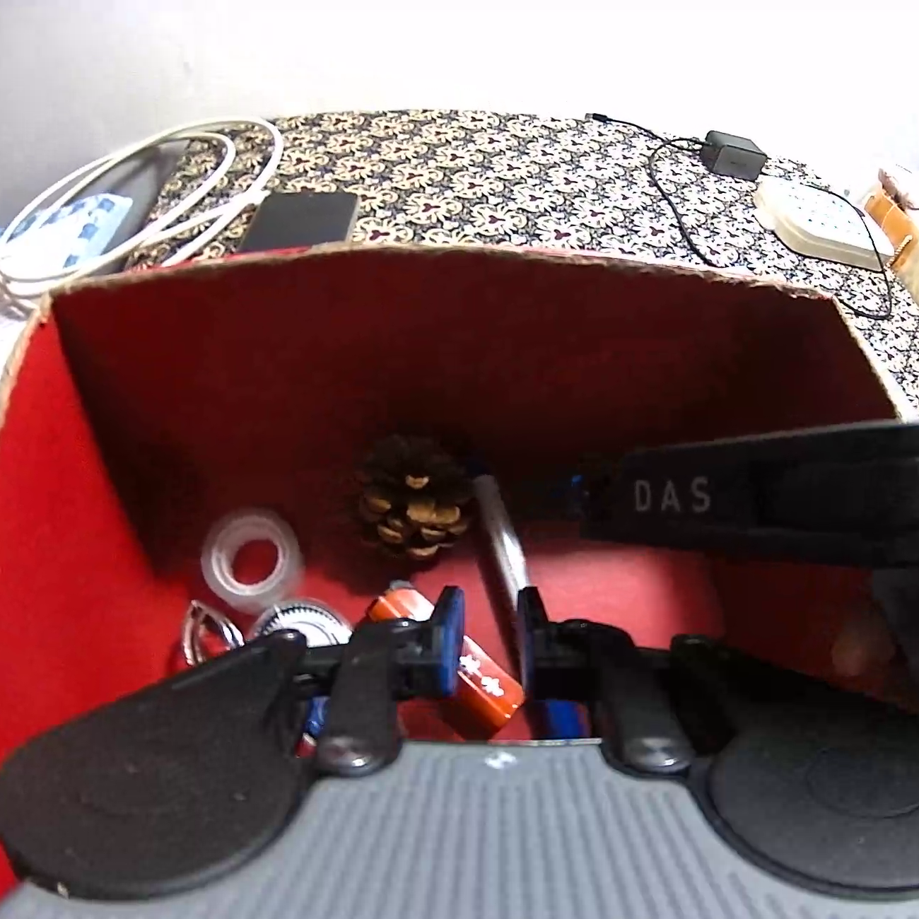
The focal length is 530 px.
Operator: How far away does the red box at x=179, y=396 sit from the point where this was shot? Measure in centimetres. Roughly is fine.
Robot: Approximately 16 centimetres
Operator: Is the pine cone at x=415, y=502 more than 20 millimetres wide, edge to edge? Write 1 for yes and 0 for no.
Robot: 1
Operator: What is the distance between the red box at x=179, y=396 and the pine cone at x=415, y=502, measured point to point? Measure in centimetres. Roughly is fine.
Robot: Approximately 10 centimetres
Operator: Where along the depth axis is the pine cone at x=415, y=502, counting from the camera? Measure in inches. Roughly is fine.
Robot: Approximately 7 inches
